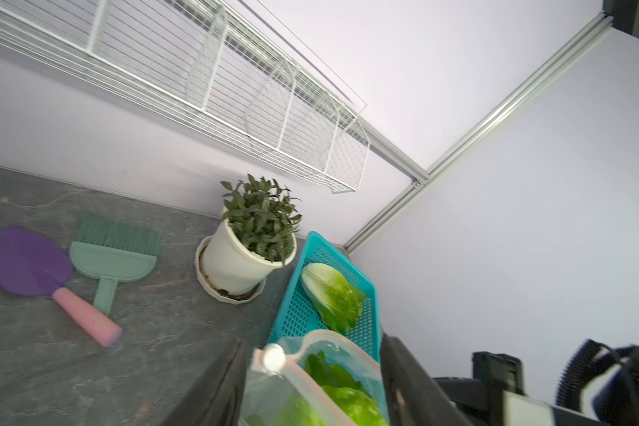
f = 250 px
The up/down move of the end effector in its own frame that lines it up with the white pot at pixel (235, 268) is 8.2 inches down.
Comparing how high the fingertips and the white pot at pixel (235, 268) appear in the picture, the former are lower.
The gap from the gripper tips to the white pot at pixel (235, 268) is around 15.6 inches.
